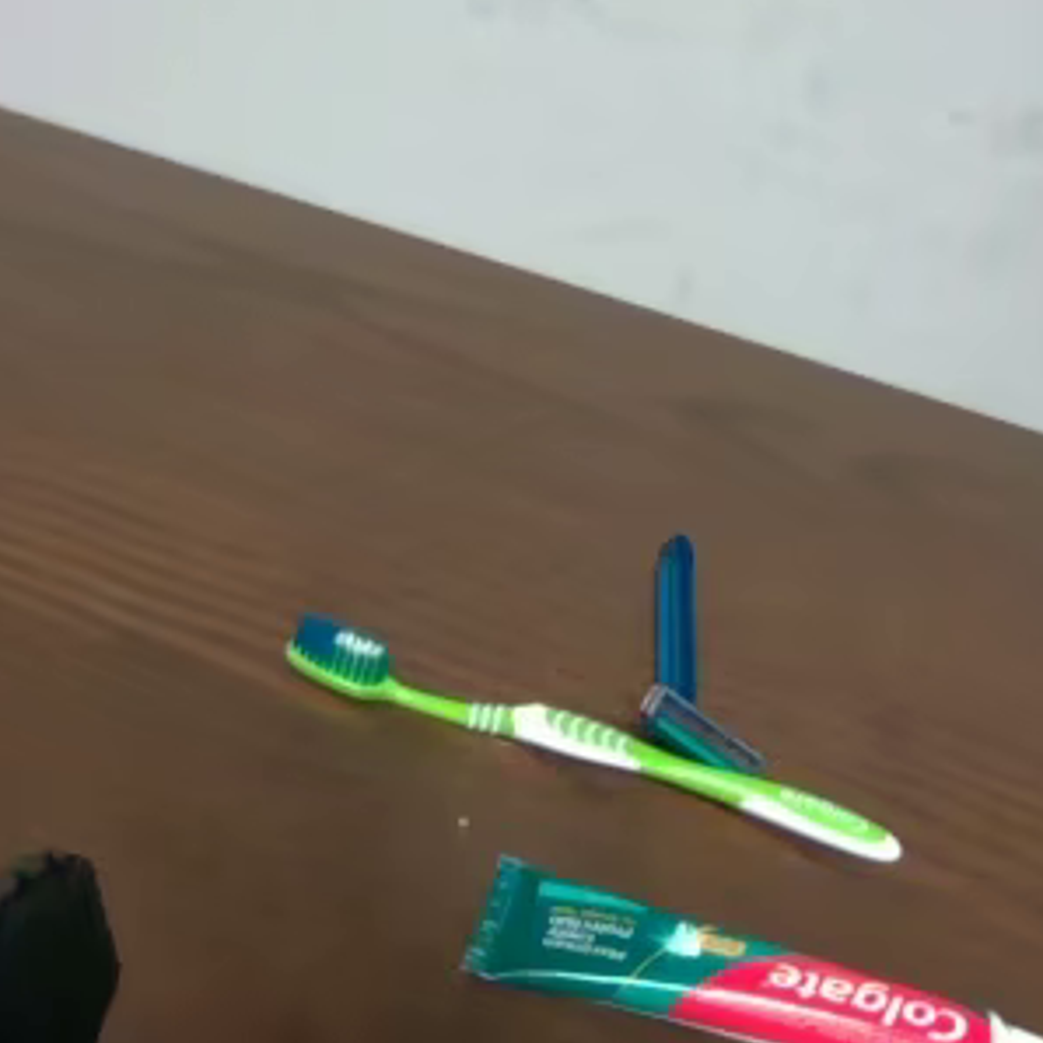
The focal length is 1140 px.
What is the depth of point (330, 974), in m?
0.26
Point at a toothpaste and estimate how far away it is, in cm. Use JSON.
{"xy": [568, 939], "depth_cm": 26.8}
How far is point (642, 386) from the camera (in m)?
0.54
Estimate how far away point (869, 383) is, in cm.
60.7
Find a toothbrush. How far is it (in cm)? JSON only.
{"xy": [337, 656], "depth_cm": 32.8}
